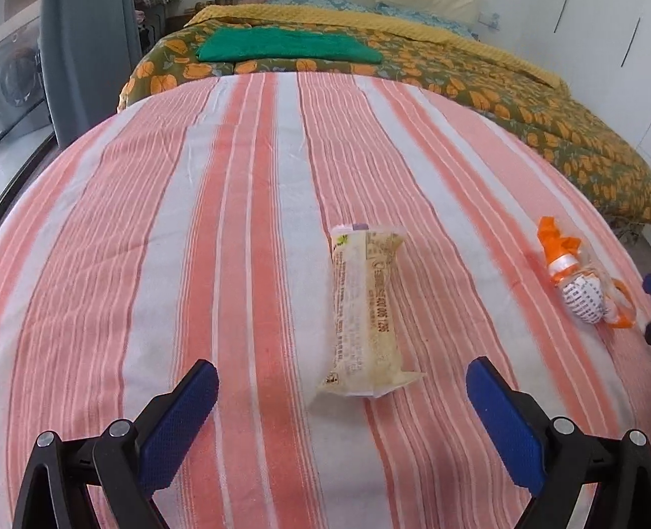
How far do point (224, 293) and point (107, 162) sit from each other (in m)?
0.192

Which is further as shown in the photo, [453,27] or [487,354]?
[453,27]

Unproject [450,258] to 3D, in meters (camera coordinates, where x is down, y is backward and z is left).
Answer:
(-0.004, -0.187, -0.080)

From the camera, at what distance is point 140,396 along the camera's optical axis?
11.0 cm

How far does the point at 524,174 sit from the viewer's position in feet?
0.986

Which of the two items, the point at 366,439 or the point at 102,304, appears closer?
the point at 366,439

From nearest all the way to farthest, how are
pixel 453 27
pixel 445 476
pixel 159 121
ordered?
pixel 445 476, pixel 159 121, pixel 453 27

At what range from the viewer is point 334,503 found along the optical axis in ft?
0.306

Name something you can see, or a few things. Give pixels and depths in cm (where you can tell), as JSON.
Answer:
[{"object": "orange-flowered cover", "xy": [520, 93]}, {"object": "long beige wrapper", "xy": [367, 312], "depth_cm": 12.4}, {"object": "pink-striped cloth", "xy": [193, 254], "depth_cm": 16.5}, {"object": "folded green towel", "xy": [289, 46], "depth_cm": 48.5}]

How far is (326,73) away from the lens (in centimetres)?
39.7

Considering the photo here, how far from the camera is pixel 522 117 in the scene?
51.4cm

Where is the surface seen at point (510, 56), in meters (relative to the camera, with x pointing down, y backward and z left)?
(-1.031, -1.042, -0.873)

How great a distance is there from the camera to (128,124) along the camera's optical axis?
261mm

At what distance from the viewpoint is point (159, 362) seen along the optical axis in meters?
0.122

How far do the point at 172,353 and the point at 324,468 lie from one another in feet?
0.277

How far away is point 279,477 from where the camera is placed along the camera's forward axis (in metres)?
0.099

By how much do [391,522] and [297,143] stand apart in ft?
0.887
